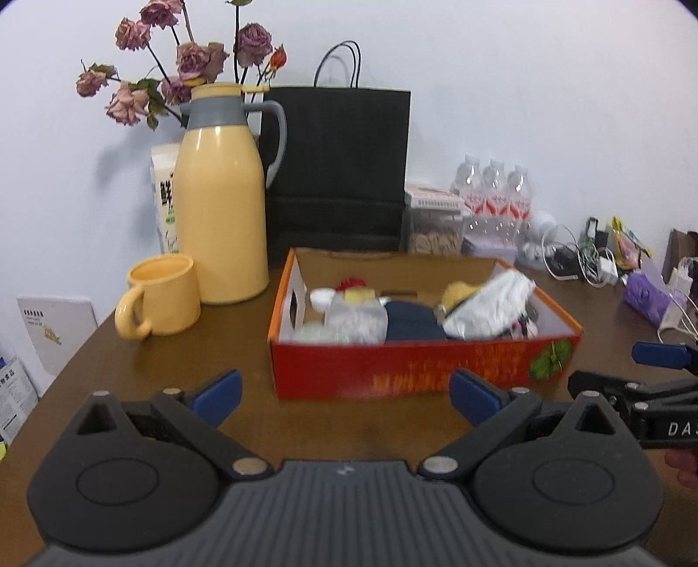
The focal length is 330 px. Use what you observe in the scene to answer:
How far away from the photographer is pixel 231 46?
492 mm

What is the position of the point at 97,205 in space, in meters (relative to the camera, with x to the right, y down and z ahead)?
(-0.615, -0.211, 0.609)

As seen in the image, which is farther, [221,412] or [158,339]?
[158,339]

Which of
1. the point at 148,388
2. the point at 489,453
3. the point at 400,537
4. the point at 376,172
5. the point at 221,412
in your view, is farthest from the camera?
the point at 376,172

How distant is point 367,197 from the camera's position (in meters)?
0.546

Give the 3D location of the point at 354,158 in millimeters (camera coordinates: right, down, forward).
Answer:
(12, -224, 520)

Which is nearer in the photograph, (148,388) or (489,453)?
(489,453)

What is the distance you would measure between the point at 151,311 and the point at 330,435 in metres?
0.264

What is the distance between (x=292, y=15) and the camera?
1.551 ft

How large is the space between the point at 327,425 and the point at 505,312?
0.691 ft

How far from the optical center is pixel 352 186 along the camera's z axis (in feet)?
1.772

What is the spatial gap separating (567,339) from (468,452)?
302 mm

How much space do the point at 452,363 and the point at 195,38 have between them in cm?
74.8

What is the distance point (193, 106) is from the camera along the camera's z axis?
14.01 inches

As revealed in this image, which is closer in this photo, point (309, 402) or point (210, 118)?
point (309, 402)

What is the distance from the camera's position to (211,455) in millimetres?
62

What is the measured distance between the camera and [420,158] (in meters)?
0.627

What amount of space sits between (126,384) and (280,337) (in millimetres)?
190

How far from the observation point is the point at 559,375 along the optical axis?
31.1 cm

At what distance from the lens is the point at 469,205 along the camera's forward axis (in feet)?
2.029

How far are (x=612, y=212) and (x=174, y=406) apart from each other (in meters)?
1.039

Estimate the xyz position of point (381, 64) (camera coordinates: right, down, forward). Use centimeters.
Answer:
(6.9, -45.3, 53.4)

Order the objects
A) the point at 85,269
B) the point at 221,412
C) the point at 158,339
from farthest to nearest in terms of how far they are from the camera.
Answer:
the point at 85,269
the point at 158,339
the point at 221,412
